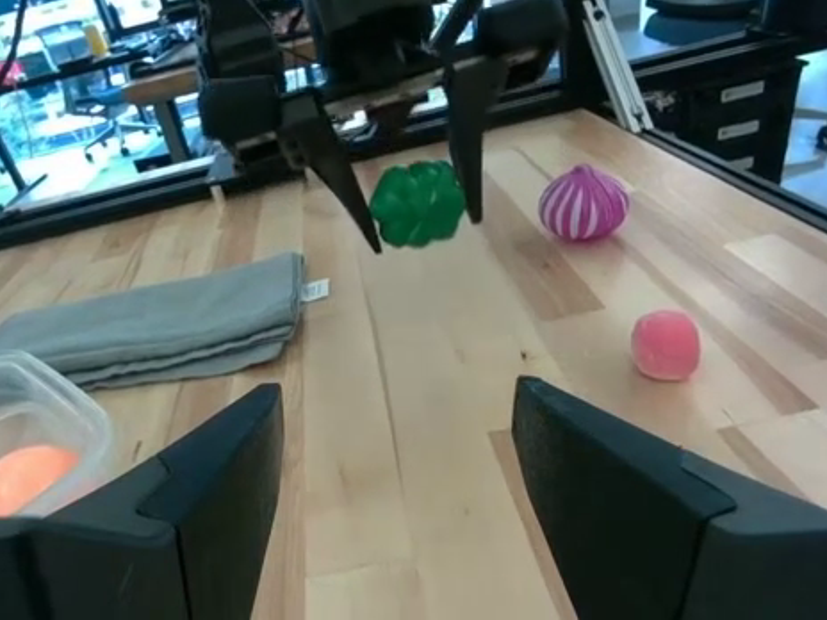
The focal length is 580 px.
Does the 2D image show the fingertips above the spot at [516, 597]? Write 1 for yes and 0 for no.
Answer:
1
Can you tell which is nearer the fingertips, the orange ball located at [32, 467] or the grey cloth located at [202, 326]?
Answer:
The orange ball
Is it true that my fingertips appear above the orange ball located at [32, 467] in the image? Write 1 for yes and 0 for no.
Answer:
1
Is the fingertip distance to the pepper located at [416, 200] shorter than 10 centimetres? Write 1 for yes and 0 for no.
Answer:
0
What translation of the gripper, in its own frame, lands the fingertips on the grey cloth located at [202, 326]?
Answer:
10.4 centimetres to the left, 9.1 centimetres down, 26.4 centimetres forward
